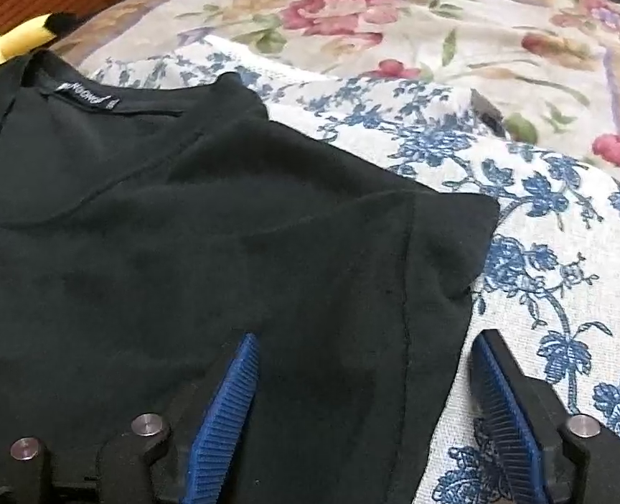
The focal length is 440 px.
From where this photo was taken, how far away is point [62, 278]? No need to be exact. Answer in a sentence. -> Point [62, 278] sits 15cm from the camera.
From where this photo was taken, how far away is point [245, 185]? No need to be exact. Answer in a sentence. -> Point [245, 185] sits 16cm from the camera.
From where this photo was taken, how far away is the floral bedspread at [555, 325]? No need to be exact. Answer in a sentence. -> The floral bedspread at [555, 325] sits 13cm from the camera.
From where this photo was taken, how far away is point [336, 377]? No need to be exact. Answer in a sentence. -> Point [336, 377] sits 11cm from the camera.
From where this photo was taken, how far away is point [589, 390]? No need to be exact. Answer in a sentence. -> Point [589, 390] sits 11cm from the camera.
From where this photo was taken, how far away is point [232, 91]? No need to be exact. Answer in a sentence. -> Point [232, 91] sits 19cm from the camera.
